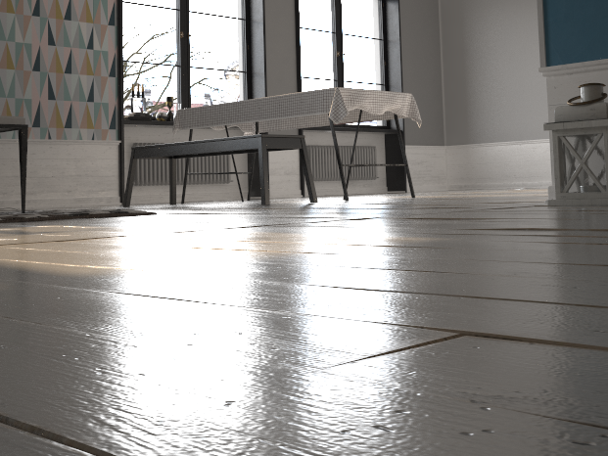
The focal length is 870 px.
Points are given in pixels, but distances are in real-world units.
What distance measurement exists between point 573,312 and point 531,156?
33.8ft

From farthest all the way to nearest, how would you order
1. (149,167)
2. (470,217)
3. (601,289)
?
(149,167) → (470,217) → (601,289)

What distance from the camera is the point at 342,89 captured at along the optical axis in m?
5.89

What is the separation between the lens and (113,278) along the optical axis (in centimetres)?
112

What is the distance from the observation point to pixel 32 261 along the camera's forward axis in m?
1.44

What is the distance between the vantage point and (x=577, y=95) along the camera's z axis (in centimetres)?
362

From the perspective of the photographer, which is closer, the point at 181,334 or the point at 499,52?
the point at 181,334

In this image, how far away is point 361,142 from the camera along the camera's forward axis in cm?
1085

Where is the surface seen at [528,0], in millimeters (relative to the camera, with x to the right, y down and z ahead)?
(2803, -2827, 10472)

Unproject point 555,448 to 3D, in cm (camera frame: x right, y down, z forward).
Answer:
(10, 9, 35)

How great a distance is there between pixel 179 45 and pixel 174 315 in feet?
27.5

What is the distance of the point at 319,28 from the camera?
52973 millimetres

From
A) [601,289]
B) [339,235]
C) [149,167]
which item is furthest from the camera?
[149,167]

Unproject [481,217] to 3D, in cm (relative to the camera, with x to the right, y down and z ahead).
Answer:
(52, -3, 254)

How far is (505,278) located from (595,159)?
2.50 metres

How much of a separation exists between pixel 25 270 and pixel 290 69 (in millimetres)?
8528

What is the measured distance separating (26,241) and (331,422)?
1.78 meters

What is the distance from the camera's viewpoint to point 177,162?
8.87 metres

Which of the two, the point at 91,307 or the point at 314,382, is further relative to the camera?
the point at 91,307

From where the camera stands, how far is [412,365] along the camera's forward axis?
1.71ft

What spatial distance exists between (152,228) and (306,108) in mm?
3641

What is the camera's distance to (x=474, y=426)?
15.2 inches

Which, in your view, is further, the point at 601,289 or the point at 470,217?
the point at 470,217
